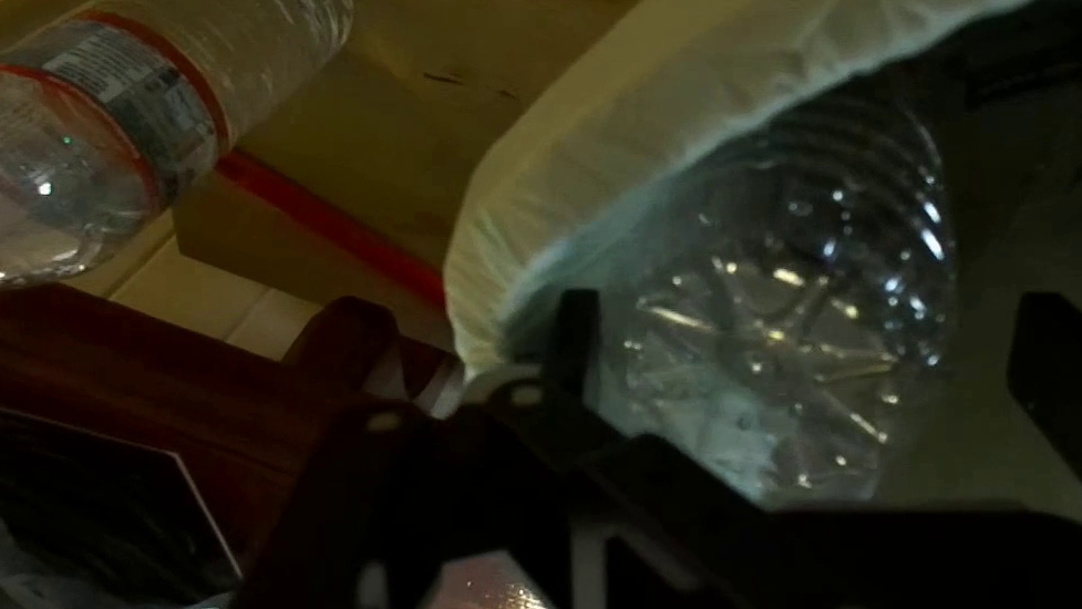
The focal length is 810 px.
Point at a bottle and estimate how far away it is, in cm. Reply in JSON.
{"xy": [85, 123], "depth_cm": 23.5}
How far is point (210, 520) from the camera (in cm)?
34.7
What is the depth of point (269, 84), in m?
0.303
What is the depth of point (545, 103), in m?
0.133
